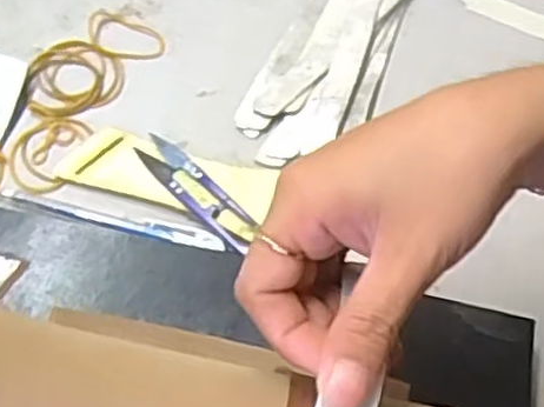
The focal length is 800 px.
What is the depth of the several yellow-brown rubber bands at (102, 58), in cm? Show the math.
Edge pixels: (28, 112), (150, 26)
Physical size ≈ 9.2 cm
Size in the image = √((150 - 28)² + (112 - 26)²) = 149 px
Distance from the camera = focal length · physical size / size in the image = 800 · 9.2 / 149 = 49.4 cm
